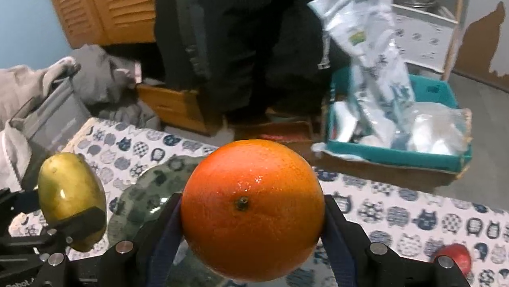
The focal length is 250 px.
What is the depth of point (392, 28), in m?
0.47
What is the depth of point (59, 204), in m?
0.13
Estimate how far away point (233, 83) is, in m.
0.58
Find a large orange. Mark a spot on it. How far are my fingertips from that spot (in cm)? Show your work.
Where the fingertips would meet: pixel (252, 205), depth ≈ 12.9 cm
Large orange: pixel (253, 200), depth ≈ 8.9 cm
Forward = object depth − fingertip depth = 8.9 − 12.9 = -4.0 cm
Right of the fingertips ≈ 0.0 cm
Down from the fingertips ≈ -1.3 cm
Total distance = √(forward² + right² + down²) = √((-4.0)² + 0.0² + (-1.3)²) = 4.2 cm
